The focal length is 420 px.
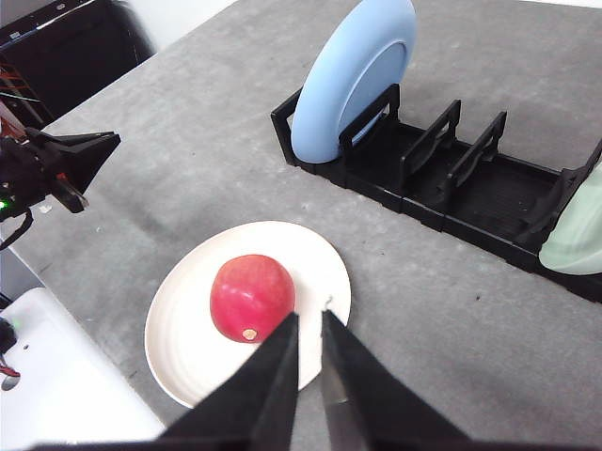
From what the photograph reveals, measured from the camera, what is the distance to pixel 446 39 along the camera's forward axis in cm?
66.5

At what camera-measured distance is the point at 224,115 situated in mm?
668

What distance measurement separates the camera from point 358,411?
7.5cm

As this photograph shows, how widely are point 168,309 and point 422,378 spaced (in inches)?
9.85

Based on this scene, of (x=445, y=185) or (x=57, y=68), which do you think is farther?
(x=57, y=68)

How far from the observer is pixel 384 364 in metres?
0.365

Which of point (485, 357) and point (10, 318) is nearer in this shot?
point (485, 357)

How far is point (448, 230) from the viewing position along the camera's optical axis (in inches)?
16.98

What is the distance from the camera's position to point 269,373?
3.46 inches

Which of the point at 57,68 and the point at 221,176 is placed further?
the point at 57,68

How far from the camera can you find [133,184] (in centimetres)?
60.4

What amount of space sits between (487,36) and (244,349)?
57.5cm

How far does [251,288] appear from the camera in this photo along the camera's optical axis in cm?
35.6

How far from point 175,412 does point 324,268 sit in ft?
0.614

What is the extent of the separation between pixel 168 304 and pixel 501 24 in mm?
626

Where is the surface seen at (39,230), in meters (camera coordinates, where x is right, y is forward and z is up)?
(-0.369, 0.583, -0.009)

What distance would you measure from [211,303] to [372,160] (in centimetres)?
25.6

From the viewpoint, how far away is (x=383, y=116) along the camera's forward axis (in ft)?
1.704

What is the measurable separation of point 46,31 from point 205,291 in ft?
4.415

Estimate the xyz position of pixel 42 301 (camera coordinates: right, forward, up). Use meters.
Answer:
(-0.312, 0.500, -0.090)

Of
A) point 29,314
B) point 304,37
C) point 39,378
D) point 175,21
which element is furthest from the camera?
point 175,21

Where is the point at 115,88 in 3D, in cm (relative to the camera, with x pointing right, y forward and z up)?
(-36.5, 80.4, 25.5)

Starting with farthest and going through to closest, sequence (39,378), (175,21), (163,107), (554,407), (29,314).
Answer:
(175,21)
(163,107)
(29,314)
(39,378)
(554,407)
